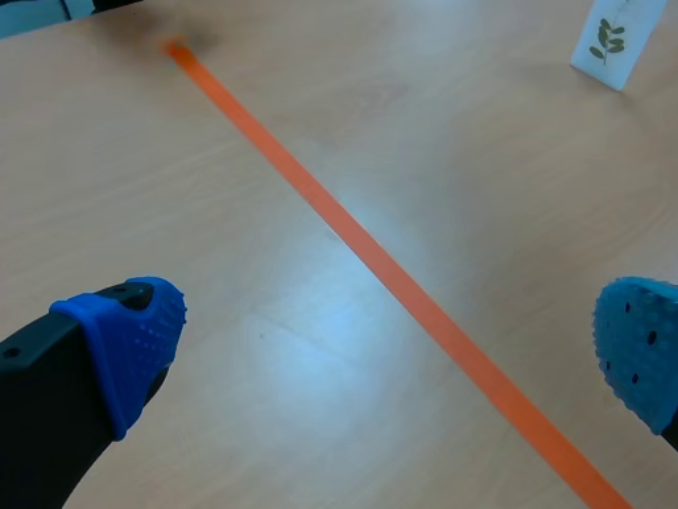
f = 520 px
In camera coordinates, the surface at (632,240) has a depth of 392 mm.
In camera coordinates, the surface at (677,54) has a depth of 551 mm.
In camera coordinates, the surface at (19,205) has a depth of 393 mm.
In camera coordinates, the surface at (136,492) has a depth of 275 mm.
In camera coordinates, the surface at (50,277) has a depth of 356 mm.
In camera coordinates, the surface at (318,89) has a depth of 486 mm.
